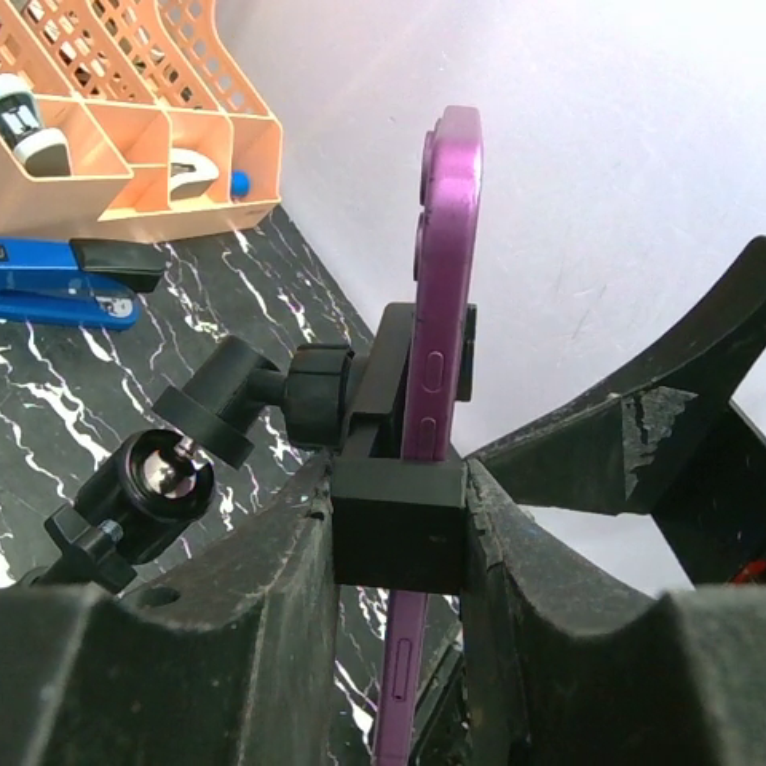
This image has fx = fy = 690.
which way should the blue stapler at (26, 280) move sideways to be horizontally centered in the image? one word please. right
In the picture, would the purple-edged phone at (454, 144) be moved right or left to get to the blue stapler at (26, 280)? left
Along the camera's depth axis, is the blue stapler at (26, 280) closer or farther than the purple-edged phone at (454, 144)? farther
